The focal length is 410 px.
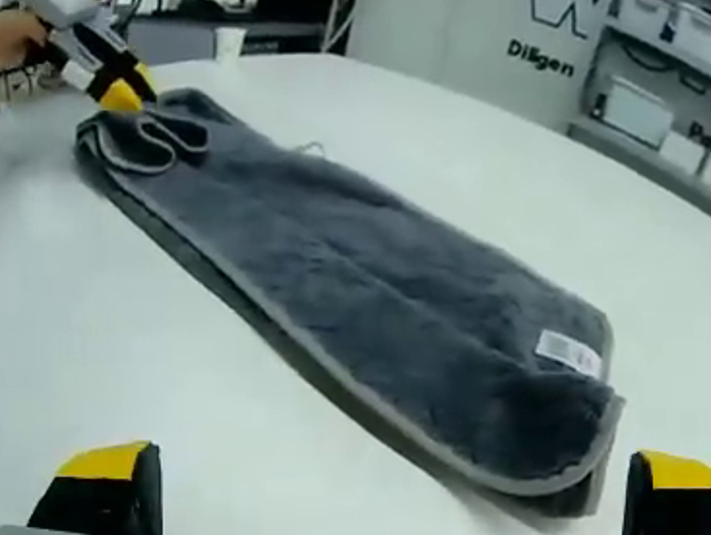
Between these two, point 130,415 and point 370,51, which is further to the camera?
point 370,51

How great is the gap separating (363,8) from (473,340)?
2.935 m

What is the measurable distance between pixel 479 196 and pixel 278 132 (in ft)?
0.860

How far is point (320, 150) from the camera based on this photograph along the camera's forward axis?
0.462 metres

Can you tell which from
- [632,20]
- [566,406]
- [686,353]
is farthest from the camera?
[632,20]

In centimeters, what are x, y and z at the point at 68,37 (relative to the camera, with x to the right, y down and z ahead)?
(-28.0, -21.9, 27.6)

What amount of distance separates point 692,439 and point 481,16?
2.764m

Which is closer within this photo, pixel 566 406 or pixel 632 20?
pixel 566 406

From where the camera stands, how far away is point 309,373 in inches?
8.30

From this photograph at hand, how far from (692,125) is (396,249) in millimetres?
2629

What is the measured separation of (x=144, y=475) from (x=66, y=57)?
0.386 metres

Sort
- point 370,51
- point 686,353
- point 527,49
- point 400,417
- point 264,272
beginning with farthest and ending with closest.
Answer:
point 370,51, point 527,49, point 686,353, point 264,272, point 400,417

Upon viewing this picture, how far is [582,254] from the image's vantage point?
14.98 inches

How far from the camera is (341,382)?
19.4 cm

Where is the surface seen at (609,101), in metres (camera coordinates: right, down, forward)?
(1.340, -0.892, 1.753)

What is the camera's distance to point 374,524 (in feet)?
0.486

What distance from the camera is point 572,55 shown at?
2052 mm

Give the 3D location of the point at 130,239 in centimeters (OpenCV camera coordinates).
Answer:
(-16.8, -2.1, 27.2)

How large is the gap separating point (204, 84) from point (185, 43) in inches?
75.10

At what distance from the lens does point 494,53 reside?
232.8 centimetres

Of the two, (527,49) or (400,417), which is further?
(527,49)

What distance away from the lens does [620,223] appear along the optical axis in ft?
1.609

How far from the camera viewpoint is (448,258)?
0.309 meters
